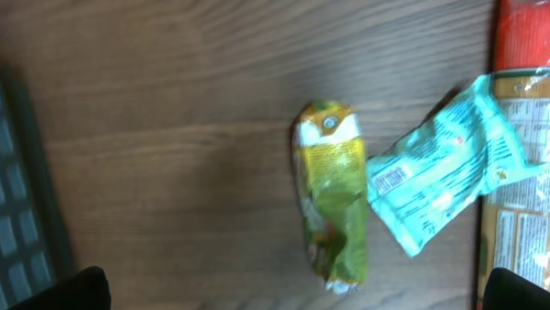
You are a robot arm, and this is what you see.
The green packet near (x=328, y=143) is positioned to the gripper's right.
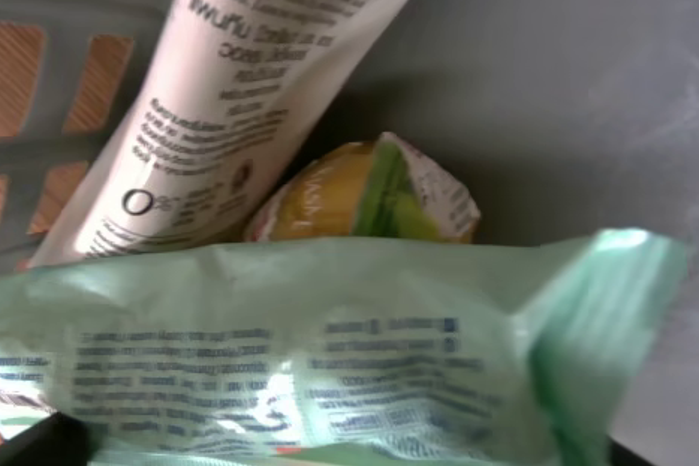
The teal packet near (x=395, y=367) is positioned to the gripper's right.
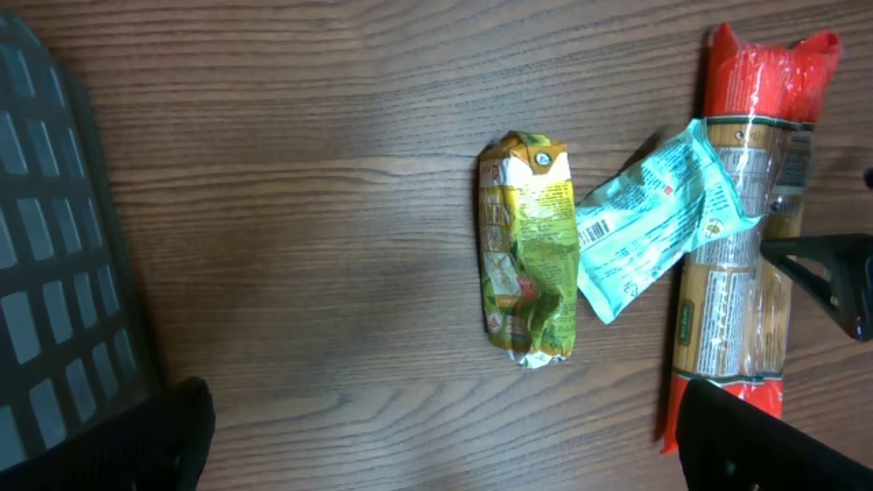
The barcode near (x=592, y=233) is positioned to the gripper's right.
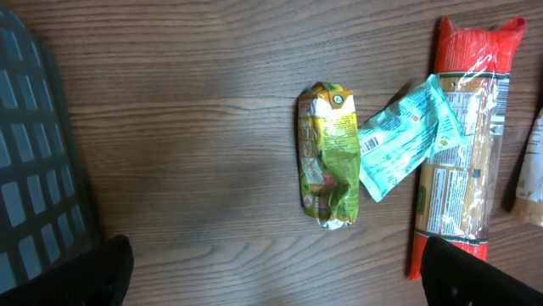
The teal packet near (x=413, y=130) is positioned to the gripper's right.
